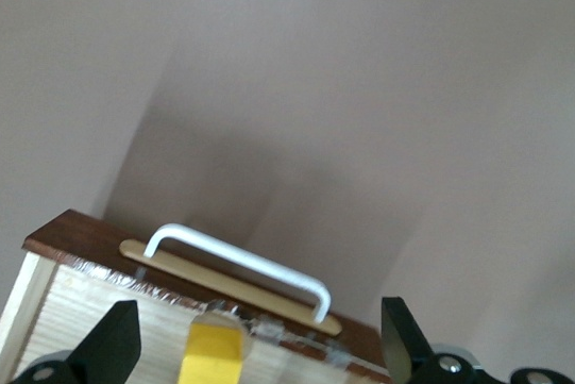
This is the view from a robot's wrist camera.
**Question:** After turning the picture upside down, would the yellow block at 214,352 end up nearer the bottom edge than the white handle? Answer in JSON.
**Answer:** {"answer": "no"}

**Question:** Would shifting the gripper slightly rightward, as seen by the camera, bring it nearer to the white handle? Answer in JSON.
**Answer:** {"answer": "no"}

